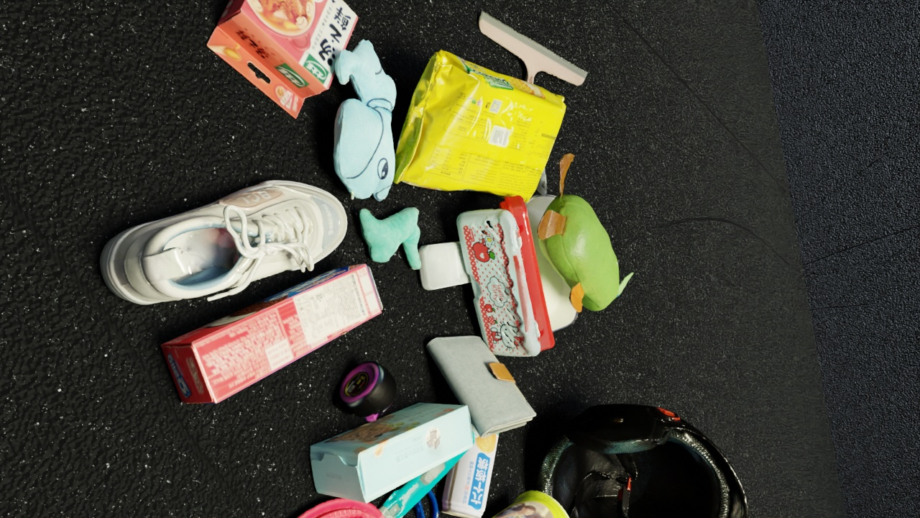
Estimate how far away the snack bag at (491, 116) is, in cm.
81.6
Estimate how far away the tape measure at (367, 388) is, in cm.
68.6
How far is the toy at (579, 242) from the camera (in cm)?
94.0
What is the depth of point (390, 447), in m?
0.672
